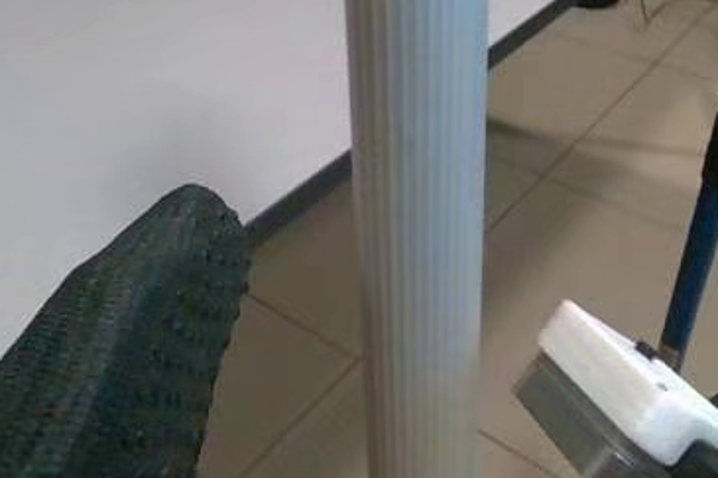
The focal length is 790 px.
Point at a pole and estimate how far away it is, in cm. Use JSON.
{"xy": [414, 93], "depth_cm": 9.0}
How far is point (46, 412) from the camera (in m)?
0.061
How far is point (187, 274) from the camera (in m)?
0.080
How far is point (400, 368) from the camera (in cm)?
10.8
